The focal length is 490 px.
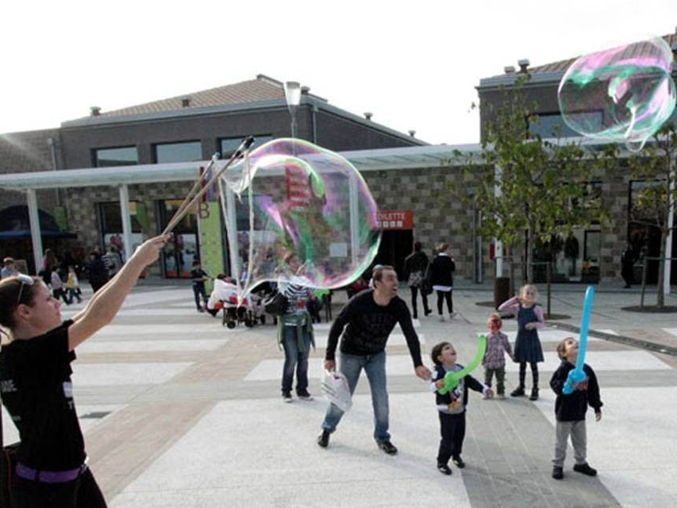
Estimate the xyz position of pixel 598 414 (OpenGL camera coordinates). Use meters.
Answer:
(2.15, -1.34, -4.16)

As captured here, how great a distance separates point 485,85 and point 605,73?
12495 millimetres

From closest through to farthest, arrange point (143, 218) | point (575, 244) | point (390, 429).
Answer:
point (390, 429)
point (575, 244)
point (143, 218)

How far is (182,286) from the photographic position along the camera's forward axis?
19.8 meters

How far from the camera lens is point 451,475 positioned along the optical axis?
411 cm

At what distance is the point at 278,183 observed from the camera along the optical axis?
519 centimetres

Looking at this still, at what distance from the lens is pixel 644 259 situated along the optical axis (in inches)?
444

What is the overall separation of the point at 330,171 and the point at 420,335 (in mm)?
5159

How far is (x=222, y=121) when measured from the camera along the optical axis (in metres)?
22.1

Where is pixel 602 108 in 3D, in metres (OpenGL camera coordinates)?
(3.79, 2.09, -7.18)

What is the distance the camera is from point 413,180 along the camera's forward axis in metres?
18.8

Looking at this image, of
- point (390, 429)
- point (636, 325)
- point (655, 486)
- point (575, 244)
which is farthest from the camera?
point (575, 244)

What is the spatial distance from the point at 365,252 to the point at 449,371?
169cm

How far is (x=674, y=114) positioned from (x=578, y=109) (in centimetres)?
1315

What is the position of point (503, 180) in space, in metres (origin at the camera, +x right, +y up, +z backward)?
(4.02, 1.79, -12.14)

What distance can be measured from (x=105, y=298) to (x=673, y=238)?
63.9 feet

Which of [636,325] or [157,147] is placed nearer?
[636,325]

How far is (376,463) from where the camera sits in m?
4.35

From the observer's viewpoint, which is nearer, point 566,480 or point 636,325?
point 566,480

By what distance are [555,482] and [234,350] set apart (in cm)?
589

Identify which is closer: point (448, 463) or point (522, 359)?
point (448, 463)

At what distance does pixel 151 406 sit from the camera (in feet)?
19.7

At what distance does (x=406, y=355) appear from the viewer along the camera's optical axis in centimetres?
793
